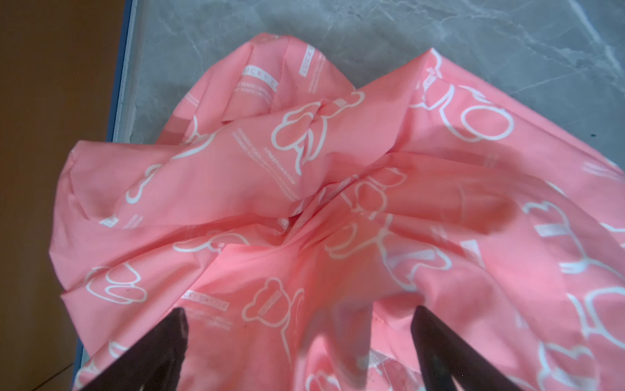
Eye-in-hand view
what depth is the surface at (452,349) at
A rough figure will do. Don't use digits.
Seventy-six millimetres
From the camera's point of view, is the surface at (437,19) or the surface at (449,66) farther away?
The surface at (437,19)
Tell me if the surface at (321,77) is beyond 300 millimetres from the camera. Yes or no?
No
